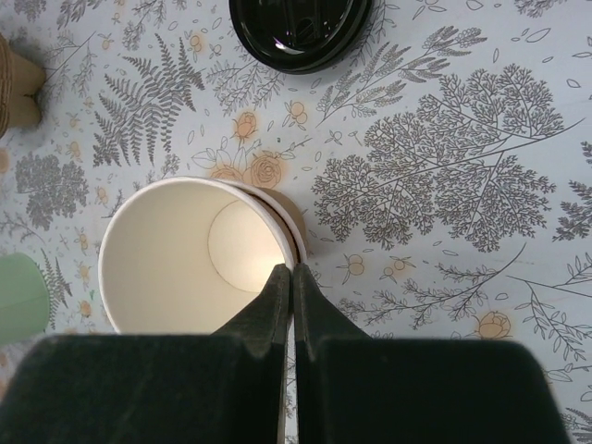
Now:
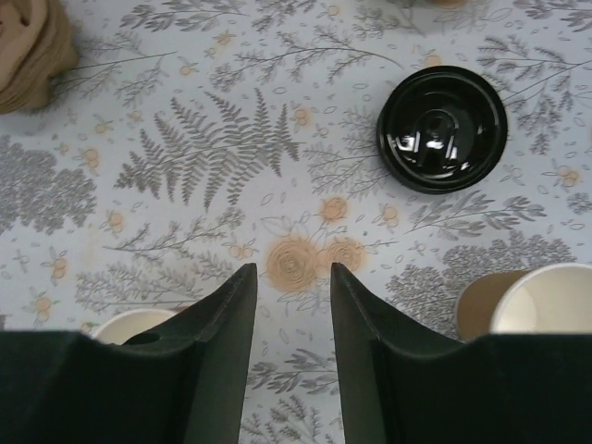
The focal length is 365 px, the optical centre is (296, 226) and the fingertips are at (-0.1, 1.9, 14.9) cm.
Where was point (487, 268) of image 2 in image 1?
[419, 136]
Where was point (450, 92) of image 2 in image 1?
out of view
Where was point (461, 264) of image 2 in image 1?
[386, 140]
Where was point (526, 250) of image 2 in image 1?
[467, 95]
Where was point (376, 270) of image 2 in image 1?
[299, 175]
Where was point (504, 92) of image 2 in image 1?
out of view
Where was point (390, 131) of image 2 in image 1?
[246, 29]
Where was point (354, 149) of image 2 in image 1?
[247, 54]
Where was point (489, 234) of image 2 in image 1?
[413, 92]
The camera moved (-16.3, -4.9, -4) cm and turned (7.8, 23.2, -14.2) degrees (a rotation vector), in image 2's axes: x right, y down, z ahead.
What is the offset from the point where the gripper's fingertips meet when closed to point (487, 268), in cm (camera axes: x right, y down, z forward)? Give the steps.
Match in image 1: (419, 136)
Lens distortion: small
Corrected for the turn = (419, 136) rotated by (-7.8, -23.2, 14.2) degrees = (278, 204)
Shift in x = 278 − 487 = -209 px
Pixels from centre = 278 − 296 = -18 px
Depth = (focal length × move right − pixels from centre × move ahead) ÷ shift = (365 × (-16.3) − (-18) × (-4)) ÷ (-209) = (-5949.5 − 72) ÷ (-209) = -6021.5 ÷ (-209) = 28.8 cm
Right of the camera ≈ 15.2 cm
Down from the camera ≈ 3.4 cm
Offset = (right, down, depth) − fingertips = (15.2, 3.4, 28.8) − (-0.1, 1.9, 14.9) = (15.3, 1.5, 13.9) cm
If I closed now, would that point be between the fingertips? no
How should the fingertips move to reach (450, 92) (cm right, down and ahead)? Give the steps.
Match in image 1: out of view, so can't triangulate
Depth ≈ 26.9 cm
Right of the camera ≈ 11.5 cm
Down from the camera ≈ -9.9 cm
Offset = (right, down, depth) − fingertips = (11.5, -9.9, 26.9) − (-0.1, 1.9, 14.9) = (11.6, -11.8, 12.0) cm
If I closed now, would that point be between the fingertips? no
